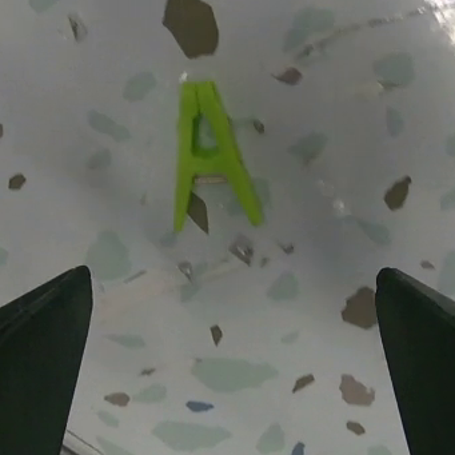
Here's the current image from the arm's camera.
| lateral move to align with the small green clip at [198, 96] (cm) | 1.0 to the left |
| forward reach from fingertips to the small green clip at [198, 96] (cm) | 4.5 |
